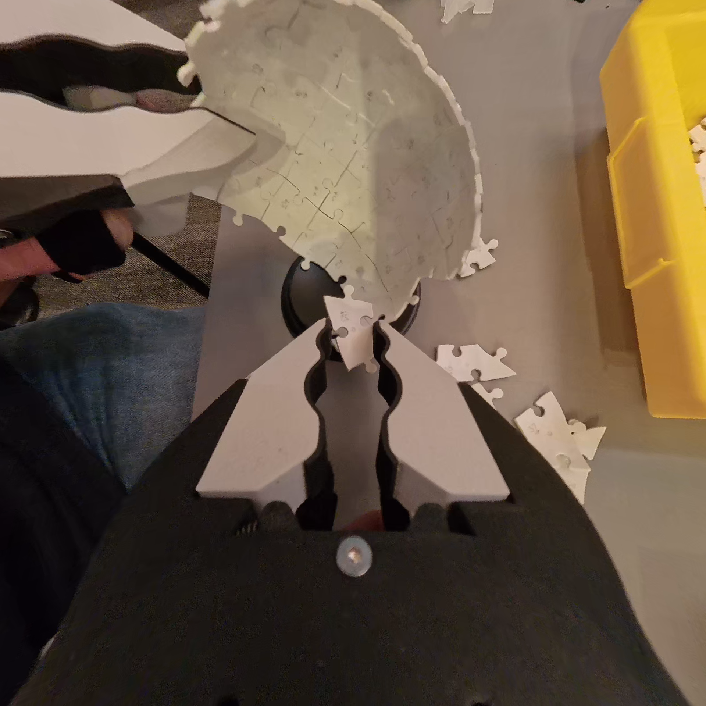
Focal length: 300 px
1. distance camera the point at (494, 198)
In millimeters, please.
Its depth is about 195 mm.
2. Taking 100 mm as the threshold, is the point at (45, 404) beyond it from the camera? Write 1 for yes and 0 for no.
1
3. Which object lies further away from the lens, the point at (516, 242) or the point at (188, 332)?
the point at (188, 332)
